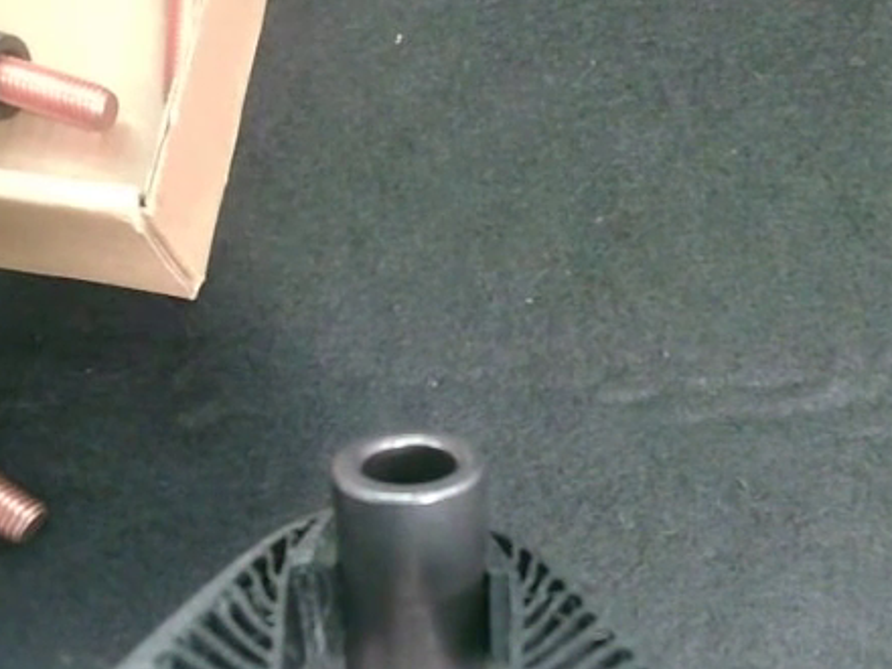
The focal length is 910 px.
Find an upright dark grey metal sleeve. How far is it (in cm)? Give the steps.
Pixel: (408, 607)
Edges: (337, 592), (489, 584)
Apparent size = √((489 − 337)² + (592 − 584)²) = 152 px
True size ≈ 2.0 cm
Distance from the camera = focal length × true size / apparent size = 910 × 2.0 / 152 = 12.0 cm
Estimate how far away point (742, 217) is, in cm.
21.2
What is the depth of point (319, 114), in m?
0.214
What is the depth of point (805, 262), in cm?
21.1
